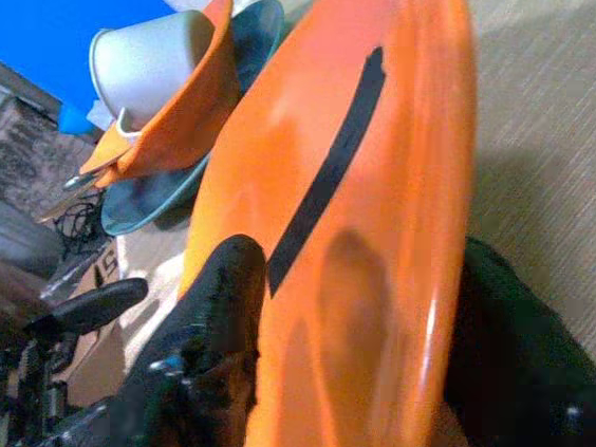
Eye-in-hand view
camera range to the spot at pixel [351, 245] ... 0.11 m
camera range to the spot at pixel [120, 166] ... 0.29 m
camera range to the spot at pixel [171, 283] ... 0.29 m
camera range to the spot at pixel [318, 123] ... 0.16 m
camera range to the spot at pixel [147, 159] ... 0.30 m
